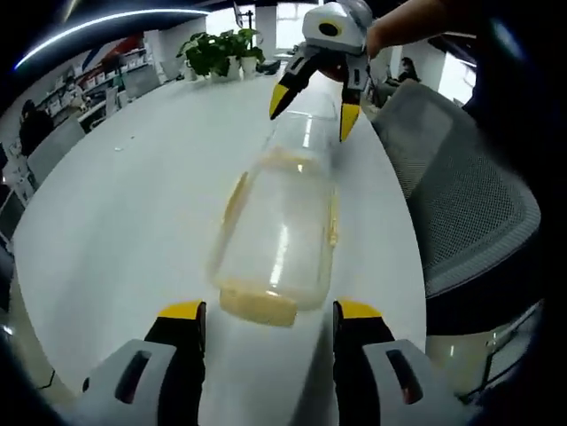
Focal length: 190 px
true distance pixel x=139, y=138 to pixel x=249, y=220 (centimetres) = 41.3
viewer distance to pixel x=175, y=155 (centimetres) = 28.1
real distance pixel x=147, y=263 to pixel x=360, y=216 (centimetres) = 24.1
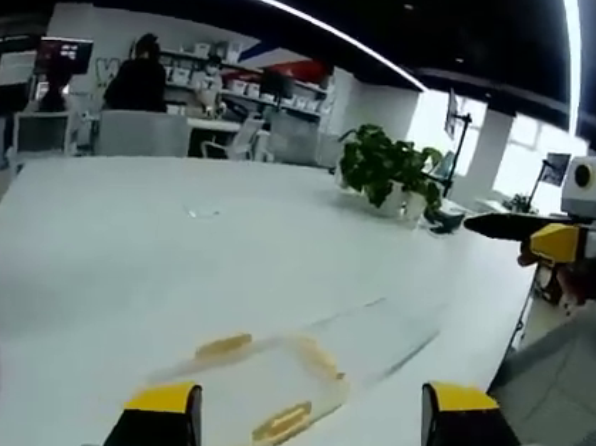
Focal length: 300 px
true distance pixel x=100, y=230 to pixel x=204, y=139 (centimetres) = 337.6
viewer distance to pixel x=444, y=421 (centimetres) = 7.3
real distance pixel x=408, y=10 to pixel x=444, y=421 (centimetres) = 470.9
